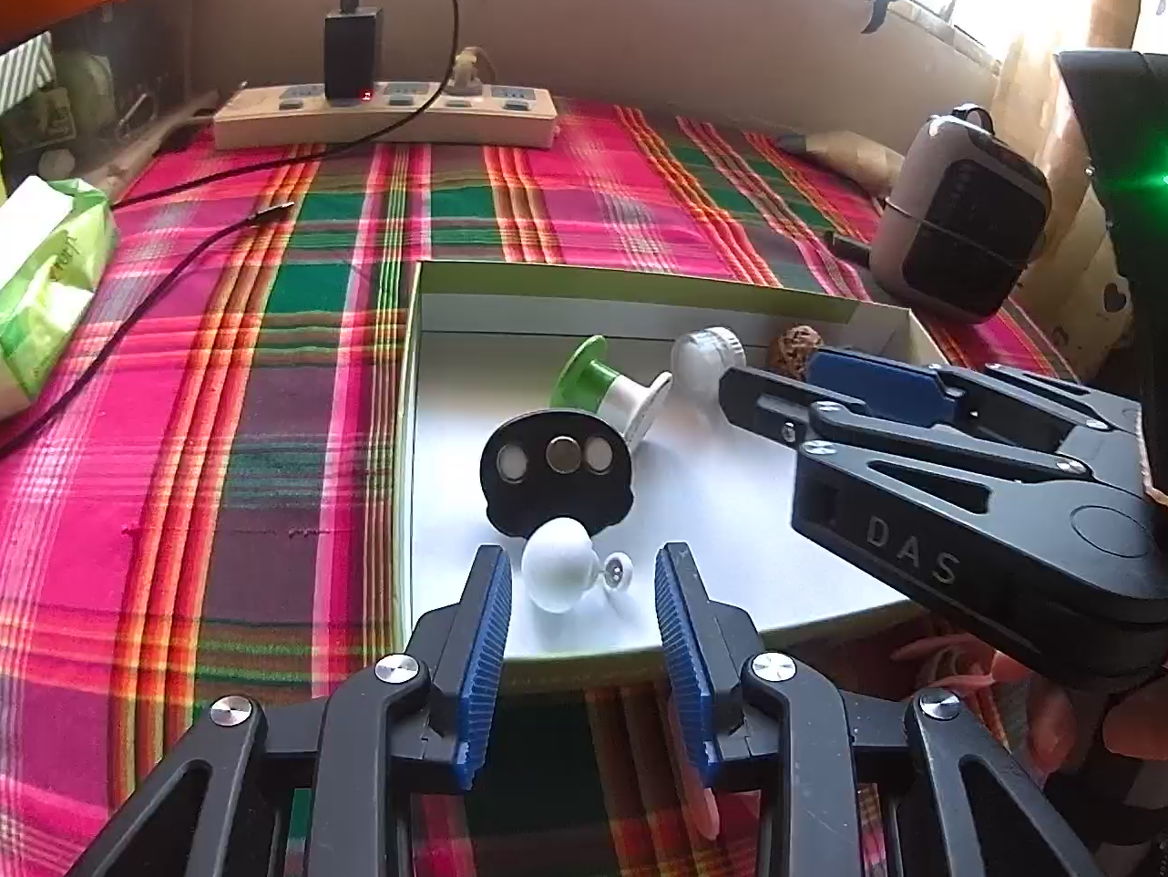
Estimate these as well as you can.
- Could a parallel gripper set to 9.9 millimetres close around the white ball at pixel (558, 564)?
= no
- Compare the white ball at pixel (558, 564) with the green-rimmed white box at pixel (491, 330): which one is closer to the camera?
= white ball
